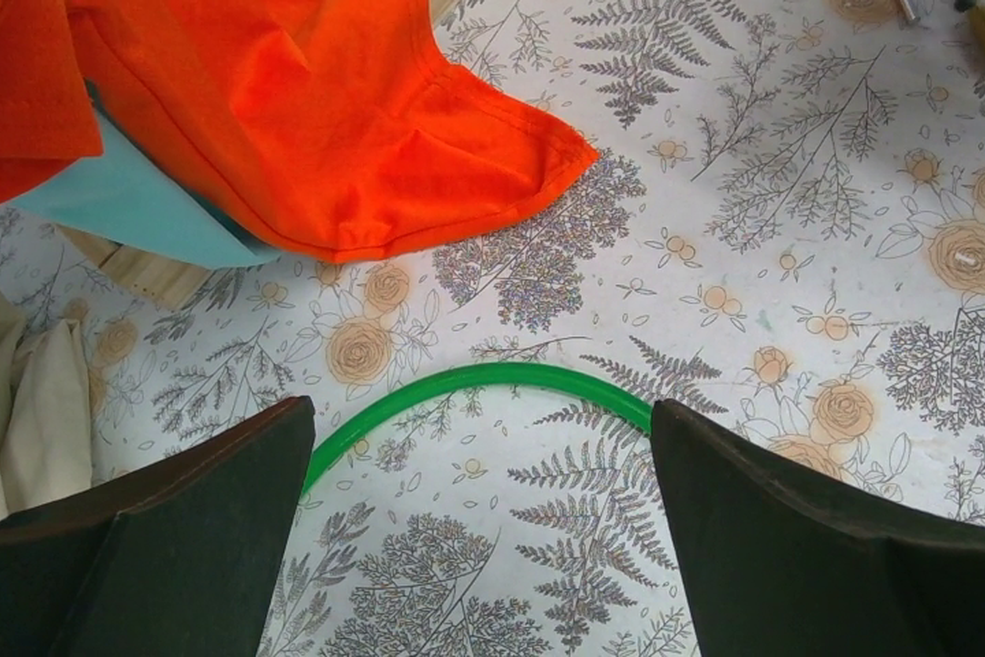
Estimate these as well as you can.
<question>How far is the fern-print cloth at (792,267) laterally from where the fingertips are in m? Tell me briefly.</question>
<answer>For the fern-print cloth: 0.161 meters to the right.</answer>
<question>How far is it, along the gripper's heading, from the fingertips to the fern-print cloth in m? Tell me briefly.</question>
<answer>0.145 meters or so.</answer>
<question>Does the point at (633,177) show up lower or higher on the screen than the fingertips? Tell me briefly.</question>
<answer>The point at (633,177) is higher in the camera image.</answer>
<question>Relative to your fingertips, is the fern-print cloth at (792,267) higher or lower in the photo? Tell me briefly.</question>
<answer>The fern-print cloth at (792,267) is higher in the photo.</answer>
